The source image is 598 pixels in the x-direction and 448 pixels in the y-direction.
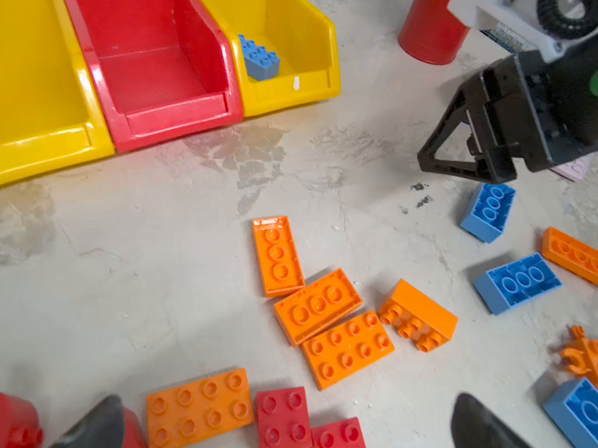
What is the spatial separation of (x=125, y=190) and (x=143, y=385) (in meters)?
0.157

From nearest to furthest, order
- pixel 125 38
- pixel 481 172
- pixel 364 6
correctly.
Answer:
pixel 481 172, pixel 125 38, pixel 364 6

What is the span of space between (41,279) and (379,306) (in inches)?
10.32

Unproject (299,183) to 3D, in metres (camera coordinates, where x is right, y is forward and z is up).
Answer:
(-0.001, 0.334, 0.038)

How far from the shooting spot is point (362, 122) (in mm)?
401

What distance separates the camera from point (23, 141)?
25.1cm

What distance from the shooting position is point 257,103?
33.1 centimetres

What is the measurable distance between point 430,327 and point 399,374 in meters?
0.042

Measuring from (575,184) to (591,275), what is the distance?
0.444 feet

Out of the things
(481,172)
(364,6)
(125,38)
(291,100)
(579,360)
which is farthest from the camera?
(364,6)

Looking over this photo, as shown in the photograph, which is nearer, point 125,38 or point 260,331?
point 260,331

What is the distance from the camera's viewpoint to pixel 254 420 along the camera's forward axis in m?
0.214

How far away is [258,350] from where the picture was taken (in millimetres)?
246

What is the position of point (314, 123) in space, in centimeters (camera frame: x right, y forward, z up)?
(1.7, 38.4, 10.9)

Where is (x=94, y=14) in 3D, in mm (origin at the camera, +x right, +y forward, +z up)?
(-218, 343, 209)

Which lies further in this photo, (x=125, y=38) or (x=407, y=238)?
(x=125, y=38)

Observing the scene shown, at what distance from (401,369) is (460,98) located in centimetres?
18.8

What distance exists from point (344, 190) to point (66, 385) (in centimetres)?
26.6

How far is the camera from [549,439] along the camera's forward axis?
25.0 centimetres

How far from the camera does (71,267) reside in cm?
25.1

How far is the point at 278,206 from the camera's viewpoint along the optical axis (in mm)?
315

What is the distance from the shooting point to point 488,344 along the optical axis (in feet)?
0.921

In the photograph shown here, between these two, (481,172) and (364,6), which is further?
(364,6)
